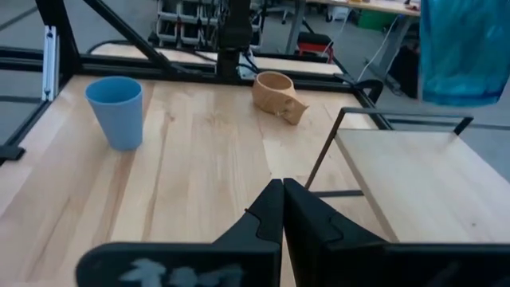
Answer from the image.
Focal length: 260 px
What distance is the blue cup located at (x=114, y=95) from the robot's fingertips?
Options: 25 cm | 42 cm | 15 cm
42 cm
